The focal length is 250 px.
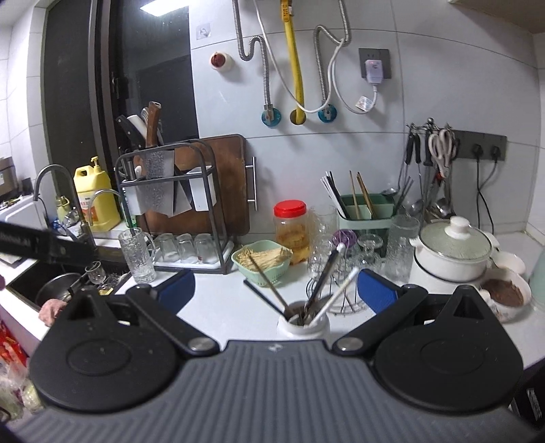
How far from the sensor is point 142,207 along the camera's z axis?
2.166ft

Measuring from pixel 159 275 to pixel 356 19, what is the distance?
37.16 inches

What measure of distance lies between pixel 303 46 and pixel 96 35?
37.72 inches

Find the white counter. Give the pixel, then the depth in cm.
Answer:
(221, 290), 61.6 cm

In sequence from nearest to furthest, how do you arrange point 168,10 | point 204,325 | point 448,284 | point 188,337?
1. point 188,337
2. point 448,284
3. point 204,325
4. point 168,10

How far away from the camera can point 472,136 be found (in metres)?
0.571

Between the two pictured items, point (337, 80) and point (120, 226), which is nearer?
point (337, 80)

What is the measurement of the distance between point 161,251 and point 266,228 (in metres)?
0.350

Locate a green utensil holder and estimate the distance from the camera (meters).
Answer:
(366,211), 0.645 meters

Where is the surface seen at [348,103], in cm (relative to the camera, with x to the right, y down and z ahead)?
(19.8, -29.0, 62.1)

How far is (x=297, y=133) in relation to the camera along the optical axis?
67.5 centimetres

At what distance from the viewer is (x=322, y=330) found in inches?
13.41

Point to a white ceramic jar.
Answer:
(302, 325)

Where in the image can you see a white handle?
(338, 293)

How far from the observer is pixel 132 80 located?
816 mm

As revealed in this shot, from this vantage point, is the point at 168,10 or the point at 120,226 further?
the point at 120,226

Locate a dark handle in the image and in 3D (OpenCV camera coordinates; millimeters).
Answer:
(324, 276), at (65, 89, 322)

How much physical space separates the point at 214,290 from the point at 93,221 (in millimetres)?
732

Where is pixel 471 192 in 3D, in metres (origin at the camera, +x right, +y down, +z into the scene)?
(0.636, -0.056, 0.633)

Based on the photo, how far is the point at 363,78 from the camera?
0.587 m

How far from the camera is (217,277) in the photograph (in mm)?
672

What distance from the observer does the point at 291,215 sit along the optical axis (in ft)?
2.176
